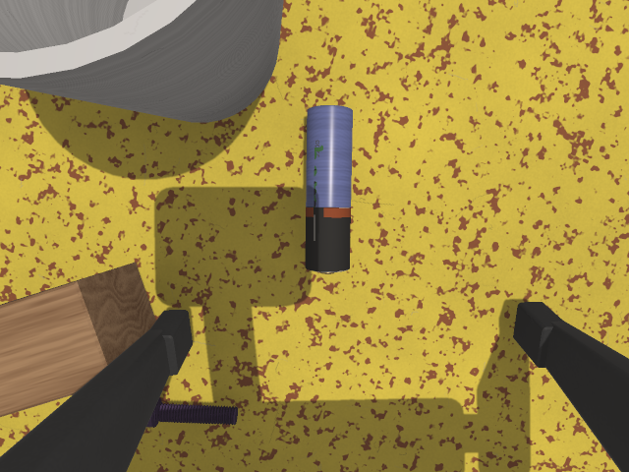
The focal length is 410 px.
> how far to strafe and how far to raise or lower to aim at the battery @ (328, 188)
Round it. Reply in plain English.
0 in to the left and 2 in up to line up with the battery @ (328, 188).
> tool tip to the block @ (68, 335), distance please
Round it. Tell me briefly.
3 in.
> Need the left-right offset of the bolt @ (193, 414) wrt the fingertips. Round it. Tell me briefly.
Looks like 2 in to the left.
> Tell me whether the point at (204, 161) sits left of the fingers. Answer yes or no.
Yes.
